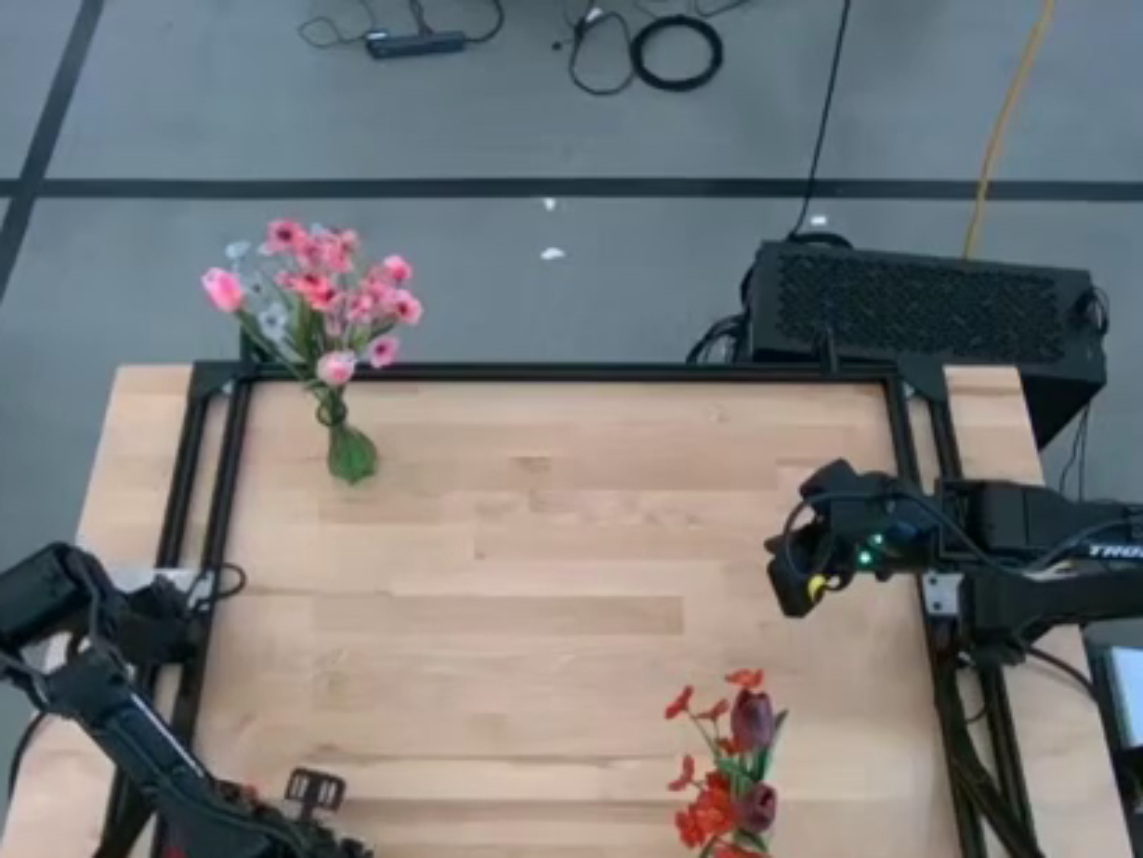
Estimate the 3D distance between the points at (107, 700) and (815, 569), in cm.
60.8
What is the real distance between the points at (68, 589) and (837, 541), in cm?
66.0
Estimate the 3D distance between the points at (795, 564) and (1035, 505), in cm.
20.3
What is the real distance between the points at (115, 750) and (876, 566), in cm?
65.7
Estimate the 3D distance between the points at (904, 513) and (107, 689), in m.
0.629
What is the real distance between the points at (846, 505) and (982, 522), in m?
0.110
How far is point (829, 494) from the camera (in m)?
0.813
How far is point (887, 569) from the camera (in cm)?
82.0
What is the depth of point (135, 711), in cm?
64.7
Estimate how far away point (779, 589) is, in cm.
83.4
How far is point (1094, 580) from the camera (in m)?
0.846
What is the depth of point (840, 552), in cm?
84.7
